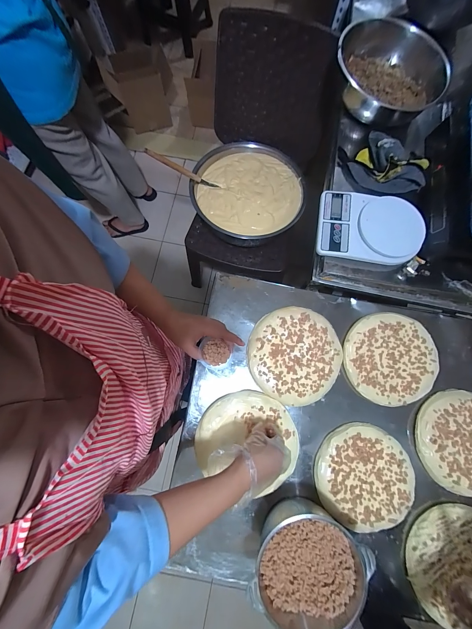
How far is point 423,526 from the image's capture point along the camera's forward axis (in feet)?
1.554

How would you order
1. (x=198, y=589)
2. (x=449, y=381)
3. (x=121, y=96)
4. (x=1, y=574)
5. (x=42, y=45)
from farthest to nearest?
(x=121, y=96)
(x=198, y=589)
(x=42, y=45)
(x=449, y=381)
(x=1, y=574)

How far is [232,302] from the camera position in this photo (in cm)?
56.3

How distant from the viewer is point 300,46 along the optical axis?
662 mm

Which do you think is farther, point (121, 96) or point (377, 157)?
point (121, 96)

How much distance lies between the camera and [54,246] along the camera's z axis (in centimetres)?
23.7

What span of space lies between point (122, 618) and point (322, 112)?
213.0cm

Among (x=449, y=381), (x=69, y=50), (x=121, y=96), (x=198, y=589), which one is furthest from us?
(x=121, y=96)

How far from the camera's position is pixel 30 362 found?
6.98 inches

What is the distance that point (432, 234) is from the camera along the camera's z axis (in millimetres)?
499

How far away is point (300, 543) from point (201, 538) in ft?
0.635

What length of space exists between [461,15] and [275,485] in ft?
3.807

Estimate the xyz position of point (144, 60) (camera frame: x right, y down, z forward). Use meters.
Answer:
(-0.488, -1.360, 1.356)

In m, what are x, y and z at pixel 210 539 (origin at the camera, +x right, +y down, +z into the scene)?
(-0.049, 0.440, 0.482)

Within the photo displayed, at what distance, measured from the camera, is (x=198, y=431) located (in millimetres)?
500

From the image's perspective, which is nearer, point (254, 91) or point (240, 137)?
point (254, 91)

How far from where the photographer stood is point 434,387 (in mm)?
532

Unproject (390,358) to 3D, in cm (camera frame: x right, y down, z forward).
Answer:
(34.0, 9.6, 53.8)

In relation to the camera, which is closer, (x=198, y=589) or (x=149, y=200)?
(x=198, y=589)

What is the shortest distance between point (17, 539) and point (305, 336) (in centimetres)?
47.3

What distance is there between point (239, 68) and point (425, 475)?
3.696ft

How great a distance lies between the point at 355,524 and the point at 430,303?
48.0 centimetres

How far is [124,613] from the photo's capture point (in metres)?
1.110
